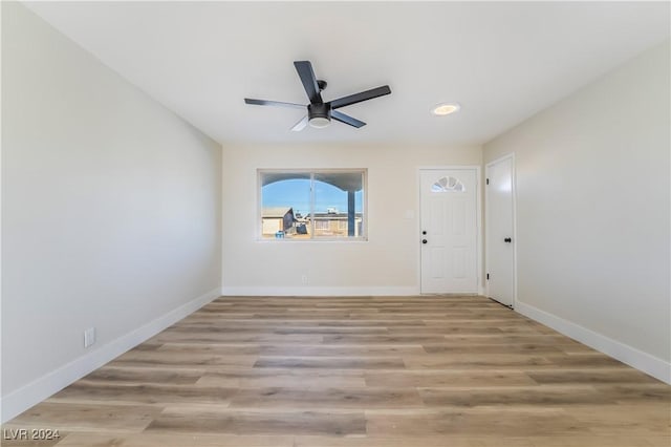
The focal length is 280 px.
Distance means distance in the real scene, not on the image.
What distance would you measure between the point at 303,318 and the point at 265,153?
8.72ft

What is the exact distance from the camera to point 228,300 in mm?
4156

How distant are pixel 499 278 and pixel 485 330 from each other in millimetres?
1371

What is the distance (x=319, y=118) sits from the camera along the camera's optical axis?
250 centimetres

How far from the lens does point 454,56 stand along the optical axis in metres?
2.11

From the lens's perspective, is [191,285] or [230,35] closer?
[230,35]

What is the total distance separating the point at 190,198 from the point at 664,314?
4568 millimetres

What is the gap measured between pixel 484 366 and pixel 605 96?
8.25ft

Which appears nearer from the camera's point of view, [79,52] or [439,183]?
[79,52]

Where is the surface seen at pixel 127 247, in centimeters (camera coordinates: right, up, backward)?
(-183, -21, -245)

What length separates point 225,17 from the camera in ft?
5.67

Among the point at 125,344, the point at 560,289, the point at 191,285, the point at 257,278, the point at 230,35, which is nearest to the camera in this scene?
the point at 230,35

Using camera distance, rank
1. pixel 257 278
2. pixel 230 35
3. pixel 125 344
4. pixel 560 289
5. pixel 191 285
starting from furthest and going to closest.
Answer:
1. pixel 257 278
2. pixel 191 285
3. pixel 560 289
4. pixel 125 344
5. pixel 230 35

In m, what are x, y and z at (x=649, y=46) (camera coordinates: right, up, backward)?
(2.27, 1.28, -2.01)

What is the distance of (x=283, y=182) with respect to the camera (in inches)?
183

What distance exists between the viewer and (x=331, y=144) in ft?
14.6

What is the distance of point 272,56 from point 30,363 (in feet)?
8.35

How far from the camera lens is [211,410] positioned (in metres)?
1.66

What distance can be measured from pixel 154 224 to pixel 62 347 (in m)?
1.27

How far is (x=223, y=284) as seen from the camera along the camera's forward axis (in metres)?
4.49

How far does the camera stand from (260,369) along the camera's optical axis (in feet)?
7.04

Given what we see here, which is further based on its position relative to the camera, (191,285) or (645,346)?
(191,285)

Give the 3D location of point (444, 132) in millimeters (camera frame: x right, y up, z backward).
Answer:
(1510, 1262, -3869)
